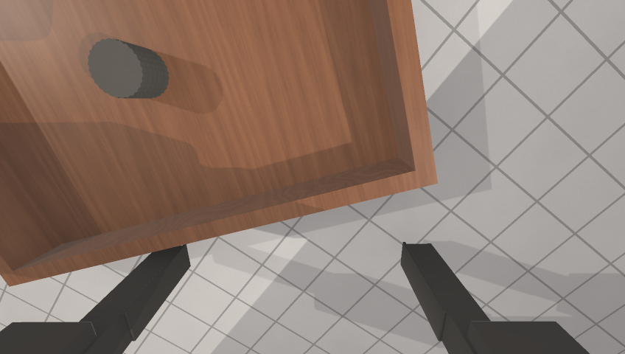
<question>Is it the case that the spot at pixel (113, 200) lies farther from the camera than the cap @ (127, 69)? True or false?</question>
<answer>True</answer>
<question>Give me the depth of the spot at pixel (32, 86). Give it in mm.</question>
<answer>90 millimetres</answer>
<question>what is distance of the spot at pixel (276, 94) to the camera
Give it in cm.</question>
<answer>8.7 centimetres</answer>
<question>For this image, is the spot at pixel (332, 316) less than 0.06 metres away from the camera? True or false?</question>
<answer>False</answer>
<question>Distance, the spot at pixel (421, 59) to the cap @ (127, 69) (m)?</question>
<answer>0.093 metres</answer>
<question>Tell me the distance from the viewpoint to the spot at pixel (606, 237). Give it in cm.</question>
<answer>10.1 centimetres</answer>
